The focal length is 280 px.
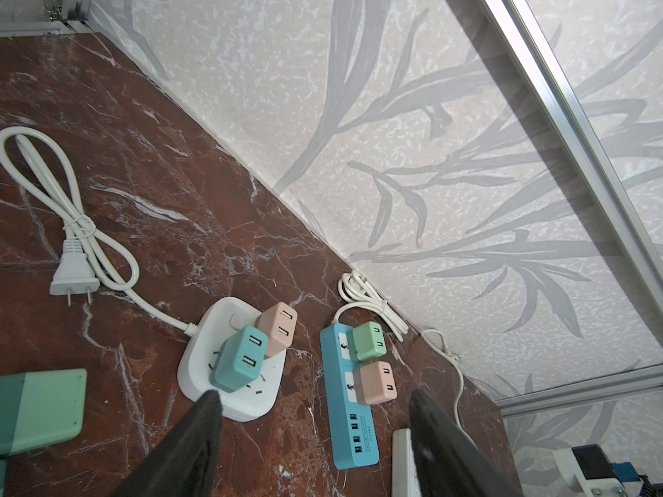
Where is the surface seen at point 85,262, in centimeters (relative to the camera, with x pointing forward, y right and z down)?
(22.9, -21.4, 1.2)

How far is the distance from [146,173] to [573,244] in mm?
691

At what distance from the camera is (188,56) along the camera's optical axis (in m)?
0.43

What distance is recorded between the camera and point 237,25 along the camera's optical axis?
398 mm

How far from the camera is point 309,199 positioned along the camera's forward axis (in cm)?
54.3

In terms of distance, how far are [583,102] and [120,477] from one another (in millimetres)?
638

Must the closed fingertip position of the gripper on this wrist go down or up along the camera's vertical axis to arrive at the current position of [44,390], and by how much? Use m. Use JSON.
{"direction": "down", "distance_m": 0.037}

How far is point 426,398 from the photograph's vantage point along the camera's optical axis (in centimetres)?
8.8

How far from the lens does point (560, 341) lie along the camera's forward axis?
0.66m

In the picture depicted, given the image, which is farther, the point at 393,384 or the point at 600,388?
the point at 600,388

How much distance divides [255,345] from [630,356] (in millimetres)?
835

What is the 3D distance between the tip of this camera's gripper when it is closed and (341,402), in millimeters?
288

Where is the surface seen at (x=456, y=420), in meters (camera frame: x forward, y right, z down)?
(0.570, 0.246, 0.319)

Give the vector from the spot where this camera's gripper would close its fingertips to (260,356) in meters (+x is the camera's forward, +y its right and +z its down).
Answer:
(0.146, -0.057, 0.037)

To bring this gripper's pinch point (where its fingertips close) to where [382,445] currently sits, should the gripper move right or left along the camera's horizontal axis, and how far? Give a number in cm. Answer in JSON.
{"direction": "right", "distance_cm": 7.7}

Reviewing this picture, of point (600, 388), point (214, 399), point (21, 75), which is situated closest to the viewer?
point (214, 399)

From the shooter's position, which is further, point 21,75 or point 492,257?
point 492,257

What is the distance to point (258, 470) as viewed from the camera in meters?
0.27

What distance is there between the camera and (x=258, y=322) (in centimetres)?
29.7

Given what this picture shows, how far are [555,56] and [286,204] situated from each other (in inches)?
17.33

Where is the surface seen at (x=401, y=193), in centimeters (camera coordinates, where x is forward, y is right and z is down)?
(51.2, 12.4, -9.3)

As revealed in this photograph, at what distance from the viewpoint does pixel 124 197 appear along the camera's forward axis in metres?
0.30

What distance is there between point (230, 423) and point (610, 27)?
1.974ft

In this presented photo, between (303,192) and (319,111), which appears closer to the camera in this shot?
(319,111)

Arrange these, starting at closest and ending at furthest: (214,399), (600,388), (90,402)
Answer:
1. (214,399)
2. (90,402)
3. (600,388)

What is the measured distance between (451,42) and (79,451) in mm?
552

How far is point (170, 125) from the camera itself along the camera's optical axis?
1.307 feet
